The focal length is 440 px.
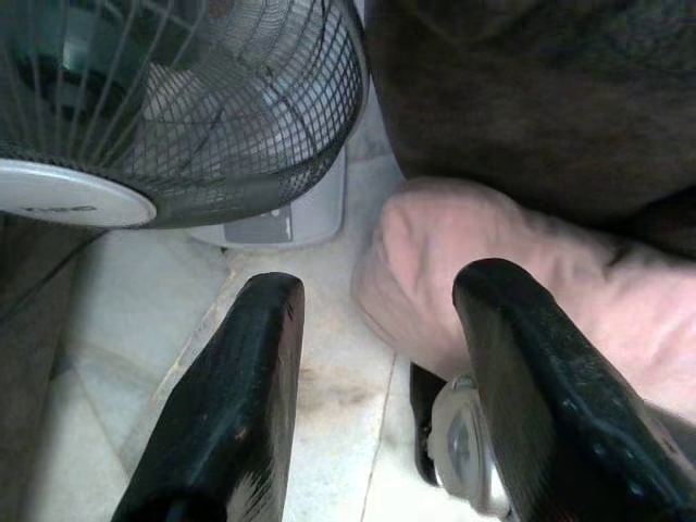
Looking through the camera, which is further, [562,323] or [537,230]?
[537,230]

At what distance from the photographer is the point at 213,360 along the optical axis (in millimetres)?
65

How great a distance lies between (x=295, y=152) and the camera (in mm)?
286

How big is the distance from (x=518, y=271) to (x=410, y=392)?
53.9 cm

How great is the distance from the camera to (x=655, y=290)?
0.31m

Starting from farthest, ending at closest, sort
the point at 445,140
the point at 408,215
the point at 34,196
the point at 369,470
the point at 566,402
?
the point at 369,470 → the point at 408,215 → the point at 445,140 → the point at 34,196 → the point at 566,402

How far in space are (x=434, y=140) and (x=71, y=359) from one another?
0.64 metres

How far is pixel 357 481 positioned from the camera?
598 millimetres

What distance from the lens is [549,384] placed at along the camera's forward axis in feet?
0.20

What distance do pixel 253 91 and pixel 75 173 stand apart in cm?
10.3

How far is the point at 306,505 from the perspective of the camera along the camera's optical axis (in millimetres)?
602

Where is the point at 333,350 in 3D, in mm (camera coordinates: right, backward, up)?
(-28, -616, -129)

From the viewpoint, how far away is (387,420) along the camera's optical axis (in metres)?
0.60

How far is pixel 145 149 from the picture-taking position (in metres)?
0.23

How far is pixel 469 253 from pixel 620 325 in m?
0.12

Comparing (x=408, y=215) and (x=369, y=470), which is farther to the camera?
(x=369, y=470)

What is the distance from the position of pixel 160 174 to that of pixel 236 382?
20.9 cm

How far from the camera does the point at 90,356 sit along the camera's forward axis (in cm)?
65.4

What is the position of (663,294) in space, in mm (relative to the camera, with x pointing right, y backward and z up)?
(217, -308, -26)

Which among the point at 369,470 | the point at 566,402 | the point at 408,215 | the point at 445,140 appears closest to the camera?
the point at 566,402

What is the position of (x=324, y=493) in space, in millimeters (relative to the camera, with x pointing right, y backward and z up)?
(-40, -601, -322)

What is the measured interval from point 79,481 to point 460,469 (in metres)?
0.60

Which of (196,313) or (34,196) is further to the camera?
(196,313)
